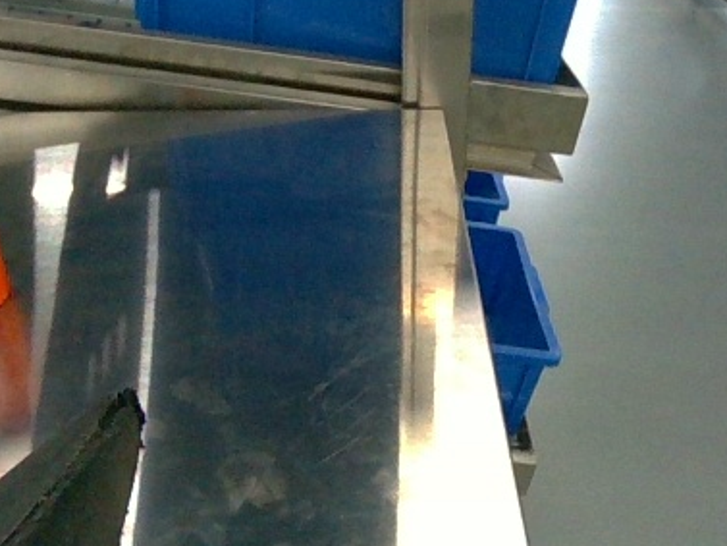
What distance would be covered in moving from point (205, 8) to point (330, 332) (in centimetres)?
48.3

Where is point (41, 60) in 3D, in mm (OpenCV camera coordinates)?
(-312, -207, 743)

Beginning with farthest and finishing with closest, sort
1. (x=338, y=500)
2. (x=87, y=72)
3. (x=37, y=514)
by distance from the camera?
(x=87, y=72) > (x=338, y=500) > (x=37, y=514)

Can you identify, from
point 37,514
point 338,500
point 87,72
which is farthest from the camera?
point 87,72

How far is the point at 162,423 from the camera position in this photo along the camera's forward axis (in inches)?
15.18

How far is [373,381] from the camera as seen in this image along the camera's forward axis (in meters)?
0.41

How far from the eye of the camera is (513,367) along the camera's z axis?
1068 millimetres

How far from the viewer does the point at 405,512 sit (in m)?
0.34

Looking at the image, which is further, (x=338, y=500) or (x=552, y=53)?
(x=552, y=53)

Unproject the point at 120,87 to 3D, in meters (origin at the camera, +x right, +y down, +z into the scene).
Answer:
(-0.237, -0.181, 0.747)

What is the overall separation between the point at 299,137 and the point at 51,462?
2.034 ft

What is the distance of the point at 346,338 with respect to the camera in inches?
17.46

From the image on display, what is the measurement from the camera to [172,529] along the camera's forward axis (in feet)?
1.09

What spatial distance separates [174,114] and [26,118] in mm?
140

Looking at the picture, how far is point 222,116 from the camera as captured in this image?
73.1cm

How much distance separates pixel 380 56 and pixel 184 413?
517mm

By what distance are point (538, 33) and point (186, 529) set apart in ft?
2.04

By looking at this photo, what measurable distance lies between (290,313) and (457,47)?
0.36 m

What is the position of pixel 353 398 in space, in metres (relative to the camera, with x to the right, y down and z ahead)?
(-0.005, 0.064, 0.400)

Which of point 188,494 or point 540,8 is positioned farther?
point 540,8

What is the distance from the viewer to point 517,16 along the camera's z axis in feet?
2.52

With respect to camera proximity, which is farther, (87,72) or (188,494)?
(87,72)

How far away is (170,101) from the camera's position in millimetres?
756
